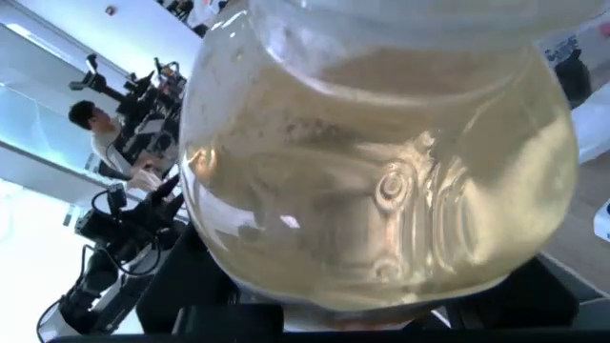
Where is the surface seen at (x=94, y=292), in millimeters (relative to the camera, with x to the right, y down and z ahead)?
(-446, 267, 665)

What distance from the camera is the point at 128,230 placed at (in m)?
0.66

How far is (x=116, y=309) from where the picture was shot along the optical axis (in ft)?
2.29

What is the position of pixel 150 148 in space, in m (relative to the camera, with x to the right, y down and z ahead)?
(-0.847, -0.115, 1.727)

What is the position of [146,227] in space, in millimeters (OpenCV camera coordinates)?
(-337, 126, 669)

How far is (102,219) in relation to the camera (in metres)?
0.64

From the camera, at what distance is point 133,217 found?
2.180ft

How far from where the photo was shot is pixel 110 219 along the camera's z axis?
2.125ft

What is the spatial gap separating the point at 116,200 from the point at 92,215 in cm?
5.1

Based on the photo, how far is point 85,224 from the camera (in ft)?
2.04

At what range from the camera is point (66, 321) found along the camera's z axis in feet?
2.18

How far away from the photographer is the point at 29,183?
8.450 ft

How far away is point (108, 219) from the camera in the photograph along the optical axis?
64.6cm
